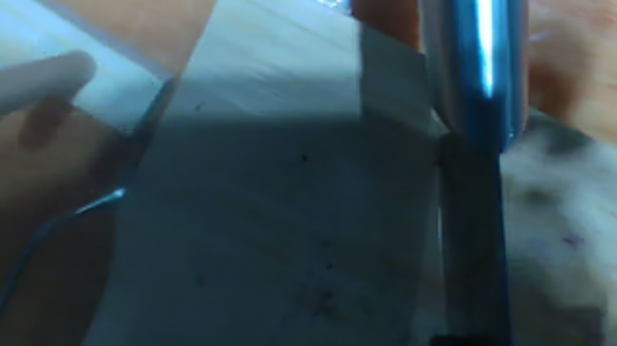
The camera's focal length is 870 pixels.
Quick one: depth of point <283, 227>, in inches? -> The camera is 9.6 in from point <283, 227>.
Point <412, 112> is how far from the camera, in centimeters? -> That's 24.2 cm.
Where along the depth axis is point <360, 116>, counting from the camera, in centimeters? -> 24.0 cm, roughly.
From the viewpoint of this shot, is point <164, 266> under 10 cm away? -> Nope
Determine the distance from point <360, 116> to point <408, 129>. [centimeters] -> Around 1.4 cm.
